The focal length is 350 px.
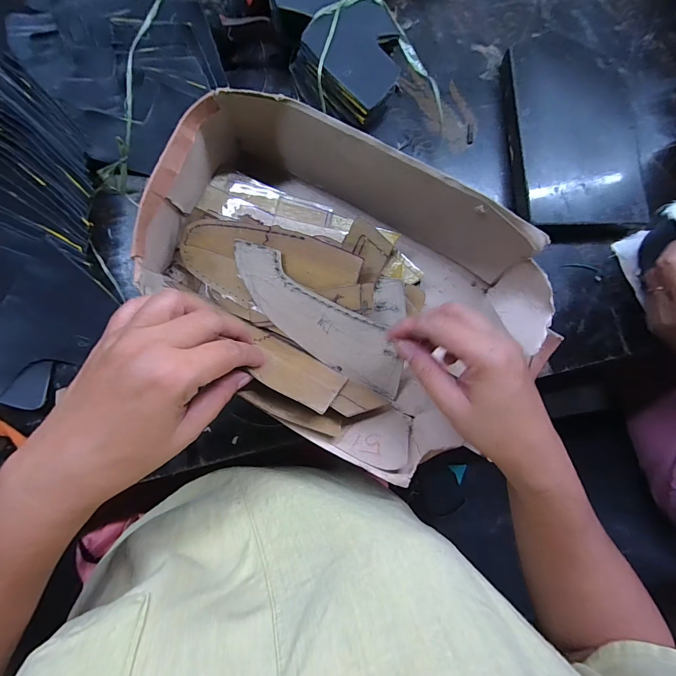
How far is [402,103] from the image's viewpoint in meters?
0.380

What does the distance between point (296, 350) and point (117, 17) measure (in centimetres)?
33.4

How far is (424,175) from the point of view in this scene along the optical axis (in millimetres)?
273

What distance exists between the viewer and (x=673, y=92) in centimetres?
41.1

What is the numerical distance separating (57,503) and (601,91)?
58.1cm

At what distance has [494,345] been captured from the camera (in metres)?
0.224

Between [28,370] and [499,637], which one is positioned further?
[28,370]

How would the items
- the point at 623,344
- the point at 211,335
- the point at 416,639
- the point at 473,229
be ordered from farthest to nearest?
the point at 623,344
the point at 473,229
the point at 211,335
the point at 416,639

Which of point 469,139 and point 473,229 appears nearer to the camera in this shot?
point 473,229

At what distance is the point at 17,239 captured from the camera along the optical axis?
29.1 cm

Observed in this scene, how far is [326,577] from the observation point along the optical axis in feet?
0.659

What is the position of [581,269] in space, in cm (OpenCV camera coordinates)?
(25.9, -7.3, 37.2)

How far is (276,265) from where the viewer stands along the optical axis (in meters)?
0.300

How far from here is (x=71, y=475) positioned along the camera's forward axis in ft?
0.596

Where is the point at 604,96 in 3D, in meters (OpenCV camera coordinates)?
(0.284, -0.257, 0.374)

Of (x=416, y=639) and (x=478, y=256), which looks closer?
(x=416, y=639)

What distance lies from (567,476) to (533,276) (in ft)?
0.528

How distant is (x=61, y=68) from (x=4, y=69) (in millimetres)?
49

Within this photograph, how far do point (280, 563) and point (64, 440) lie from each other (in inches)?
5.74

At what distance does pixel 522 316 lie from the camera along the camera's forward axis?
12.39 inches

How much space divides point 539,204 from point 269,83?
0.307 meters

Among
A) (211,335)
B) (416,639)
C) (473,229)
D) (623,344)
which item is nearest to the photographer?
(416,639)

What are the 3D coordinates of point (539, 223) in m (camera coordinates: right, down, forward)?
(0.203, -0.115, 0.353)
